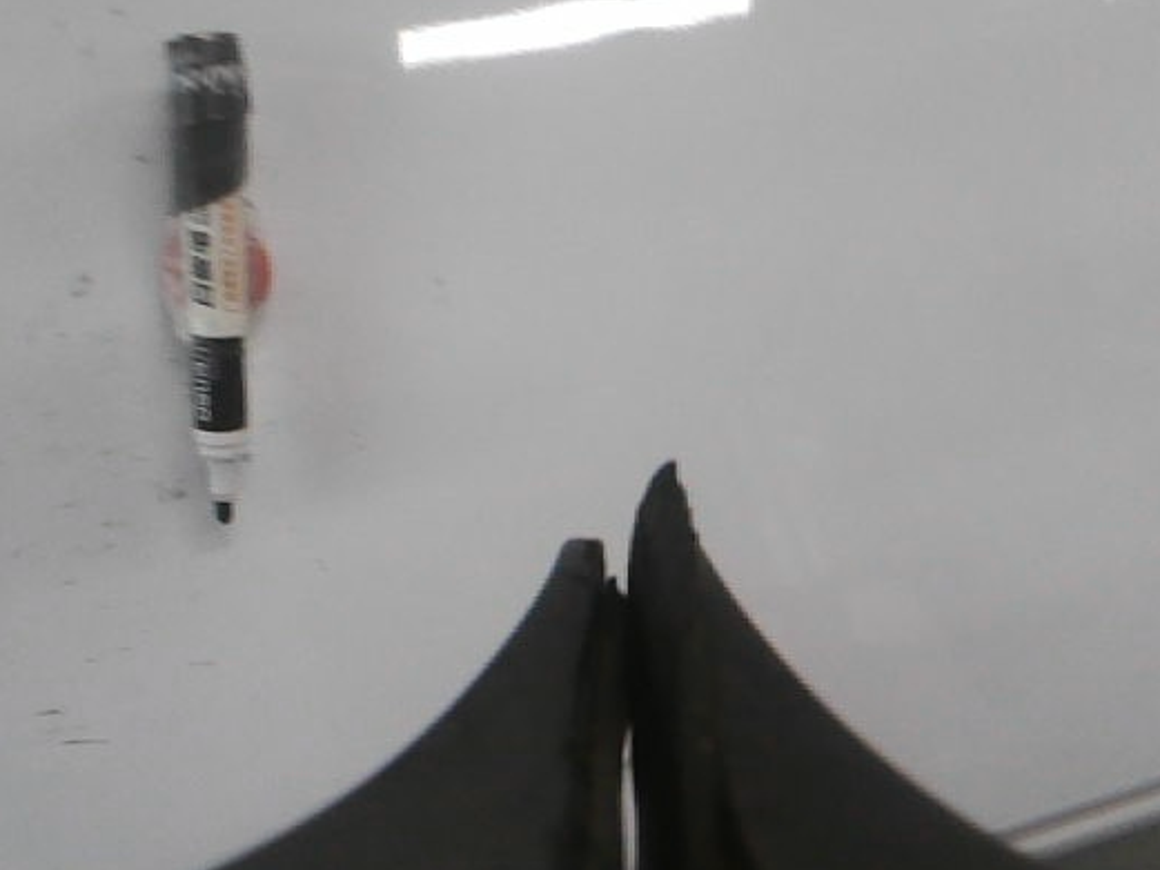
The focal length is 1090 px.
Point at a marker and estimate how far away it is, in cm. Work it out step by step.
Position in the image: (205, 72)
Edges: (206, 33), (227, 520)
Apparent span = √((227 - 206)² + (520 - 33)²) = 487 px
Real span ≈ 13.9 cm
Depth = focal length × real span / apparent span = 1090 × 13.9 / 487 = 31.1 cm
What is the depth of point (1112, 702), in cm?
44.5
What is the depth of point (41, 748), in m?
0.347
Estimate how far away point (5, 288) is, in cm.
31.4
